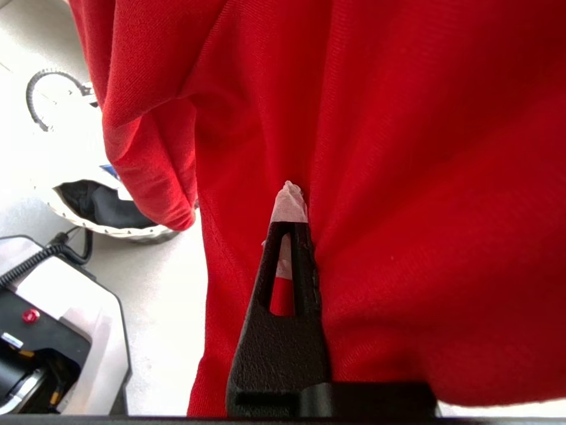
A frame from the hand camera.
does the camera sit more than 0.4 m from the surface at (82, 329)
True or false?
true

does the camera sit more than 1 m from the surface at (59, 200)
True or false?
false

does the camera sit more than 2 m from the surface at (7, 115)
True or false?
false

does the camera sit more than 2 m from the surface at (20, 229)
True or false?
false

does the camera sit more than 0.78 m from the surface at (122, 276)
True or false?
true

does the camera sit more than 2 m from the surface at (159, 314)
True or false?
false

